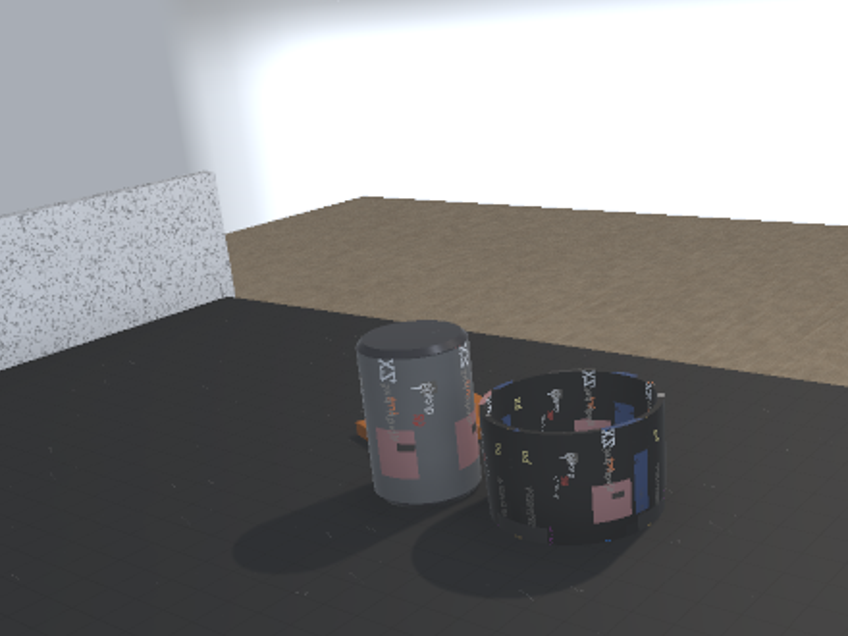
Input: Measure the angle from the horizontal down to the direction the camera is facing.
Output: about 16°
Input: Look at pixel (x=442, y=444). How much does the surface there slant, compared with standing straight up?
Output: about 0°
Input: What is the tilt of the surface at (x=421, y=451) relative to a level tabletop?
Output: about 90°
